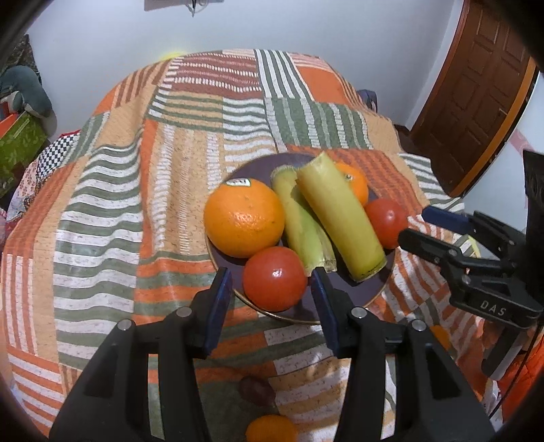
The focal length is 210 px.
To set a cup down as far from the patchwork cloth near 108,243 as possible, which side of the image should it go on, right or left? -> Right
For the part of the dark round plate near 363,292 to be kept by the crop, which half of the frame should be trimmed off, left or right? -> Left
